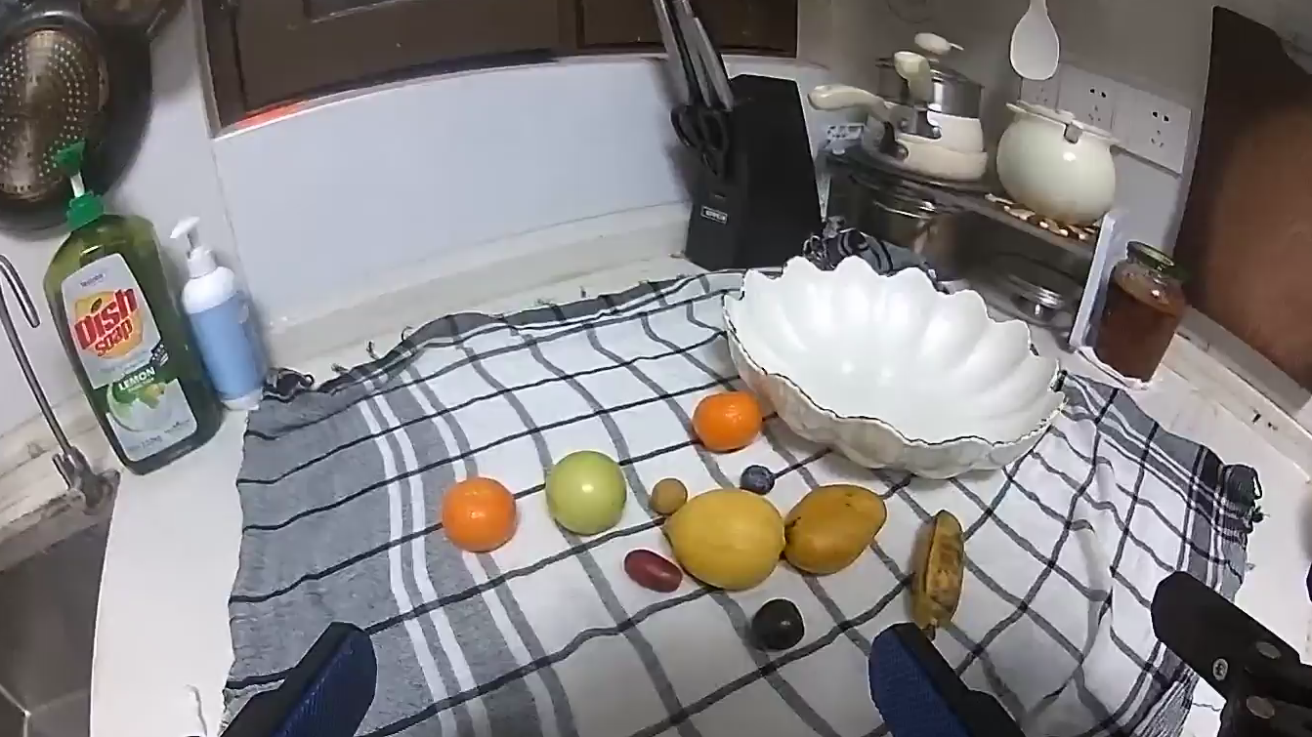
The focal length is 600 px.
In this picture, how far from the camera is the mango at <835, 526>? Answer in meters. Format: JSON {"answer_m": 0.320}
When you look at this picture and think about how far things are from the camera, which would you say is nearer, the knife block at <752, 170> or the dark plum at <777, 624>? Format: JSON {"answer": "dark plum"}
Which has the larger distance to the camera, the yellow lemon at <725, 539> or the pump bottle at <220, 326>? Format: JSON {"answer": "pump bottle"}
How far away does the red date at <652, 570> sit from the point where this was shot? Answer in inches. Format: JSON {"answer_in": 12.9}
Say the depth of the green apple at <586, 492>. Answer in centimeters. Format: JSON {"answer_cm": 34.4}
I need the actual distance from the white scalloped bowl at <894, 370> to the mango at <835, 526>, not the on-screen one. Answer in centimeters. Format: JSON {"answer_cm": 25.4}
